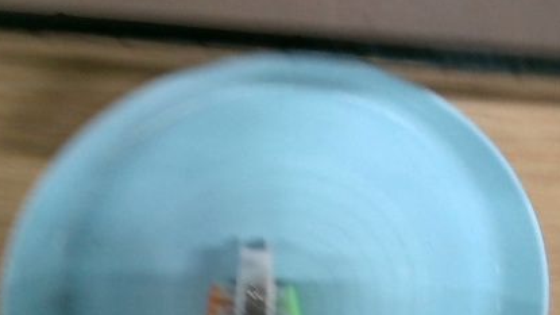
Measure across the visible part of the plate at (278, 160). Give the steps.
True span ≈ 18.2 cm
Edges: (3, 265), (545, 258)
Span in pixels = √((545 − 3)² + (265 − 258)²) = 542 px
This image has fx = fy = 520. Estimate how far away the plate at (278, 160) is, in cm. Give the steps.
Distance = focal length × true span / span in pixels = 520 × 18.2 / 542 = 17.5 cm
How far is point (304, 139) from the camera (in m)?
0.178
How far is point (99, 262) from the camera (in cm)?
18.4
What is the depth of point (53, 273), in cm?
17.6
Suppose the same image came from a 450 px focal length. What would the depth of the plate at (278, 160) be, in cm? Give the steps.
Distance = focal length × true span / span in pixels = 450 × 18.2 / 542 = 15.1 cm
